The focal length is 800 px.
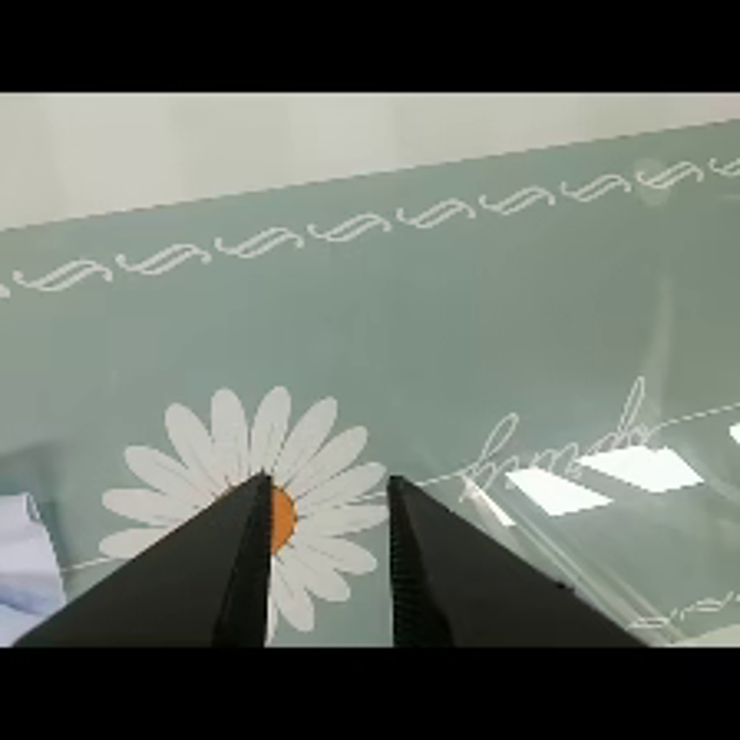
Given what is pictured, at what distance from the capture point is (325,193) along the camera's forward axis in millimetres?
294

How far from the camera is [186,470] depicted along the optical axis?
31.2 cm

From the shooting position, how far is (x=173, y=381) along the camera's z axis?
30.0 centimetres

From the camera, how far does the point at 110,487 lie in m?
0.305

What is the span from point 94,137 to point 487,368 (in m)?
0.178

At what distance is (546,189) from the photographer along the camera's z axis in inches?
12.55

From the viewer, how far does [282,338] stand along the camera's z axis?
0.307 metres

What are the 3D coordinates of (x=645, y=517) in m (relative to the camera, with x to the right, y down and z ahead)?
(0.146, 0.065, 0.386)

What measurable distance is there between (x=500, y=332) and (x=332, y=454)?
0.087 m

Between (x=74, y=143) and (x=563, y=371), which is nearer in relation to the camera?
(x=74, y=143)

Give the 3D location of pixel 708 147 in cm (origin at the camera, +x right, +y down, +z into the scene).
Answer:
(15.2, -9.9, 33.3)

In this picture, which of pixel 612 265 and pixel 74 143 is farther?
pixel 612 265

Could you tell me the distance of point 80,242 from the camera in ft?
0.902

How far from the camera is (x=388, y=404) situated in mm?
328

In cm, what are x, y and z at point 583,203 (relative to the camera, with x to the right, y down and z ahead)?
(9.8, -7.4, 32.5)

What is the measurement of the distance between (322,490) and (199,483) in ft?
0.168

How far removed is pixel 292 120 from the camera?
28.2 centimetres

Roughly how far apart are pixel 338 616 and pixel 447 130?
0.211 metres

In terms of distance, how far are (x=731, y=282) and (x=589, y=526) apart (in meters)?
0.130

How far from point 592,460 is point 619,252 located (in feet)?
0.315
